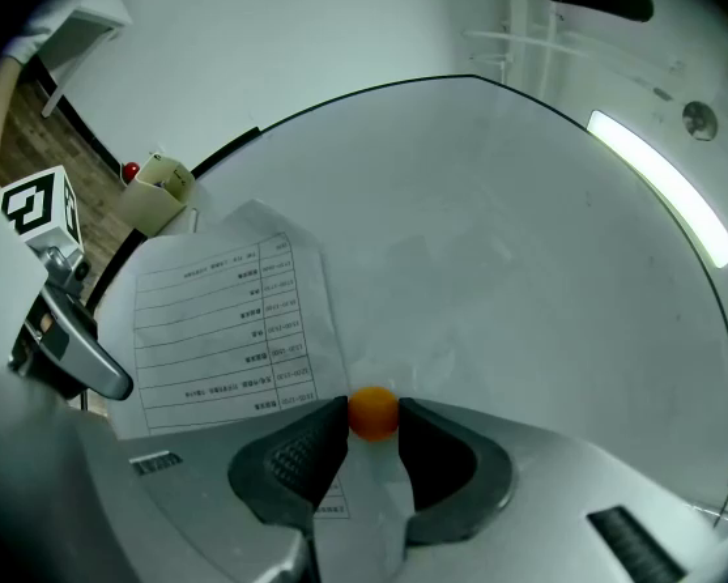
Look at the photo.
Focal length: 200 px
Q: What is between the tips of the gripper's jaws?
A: A small orange ball
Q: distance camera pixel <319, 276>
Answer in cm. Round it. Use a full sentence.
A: The camera sees pixel <319, 276> at a depth of 15cm.
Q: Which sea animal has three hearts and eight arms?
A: An octopus
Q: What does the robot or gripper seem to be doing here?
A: It seems to be picking up or moving a small round object over a table.
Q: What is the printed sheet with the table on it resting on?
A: The printed sheet is lying on a white tabletop.
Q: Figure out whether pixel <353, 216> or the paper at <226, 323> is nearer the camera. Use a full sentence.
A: Between the paper at <226, 323> and pixel <353, 216>, the one that comes first in depth is the paper at <226, 323>.
